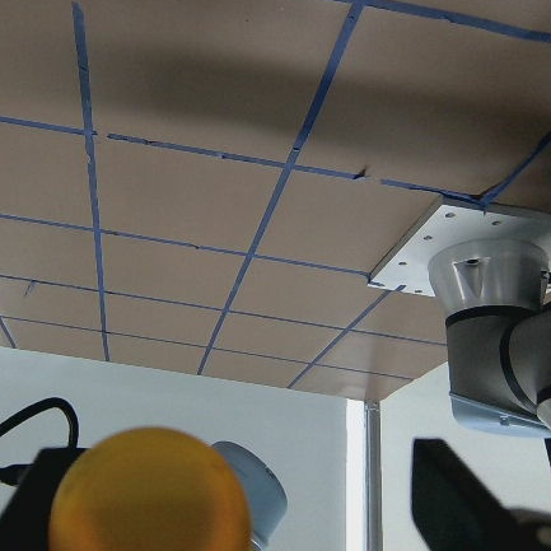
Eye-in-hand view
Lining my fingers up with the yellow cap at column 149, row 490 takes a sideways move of 2 centimetres left.
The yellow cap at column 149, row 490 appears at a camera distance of 11 centimetres.
